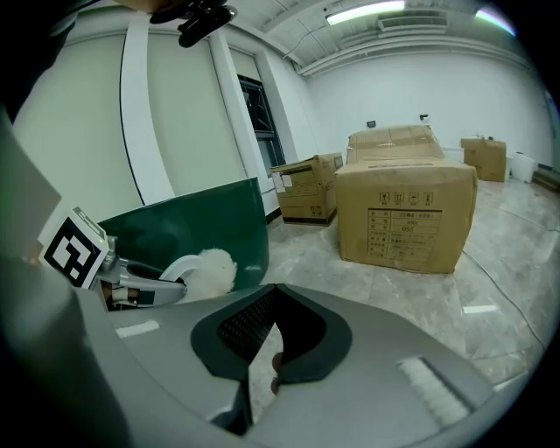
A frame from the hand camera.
Q1. From the viewpoint of this shot, is pixel x=327, y=290 under 100 cm away?
A1. Yes.

Q2. Pixel x=206, y=133 is how far from the camera?
A2. 98.4 cm.

Q3. Give me the depth of pixel x=341, y=264.
A3. 61.6 cm.

Q4. Is pixel x=325, y=119 nearer the camera than pixel x=347, y=200, or is it the reverse?
A4. Pixel x=347, y=200.

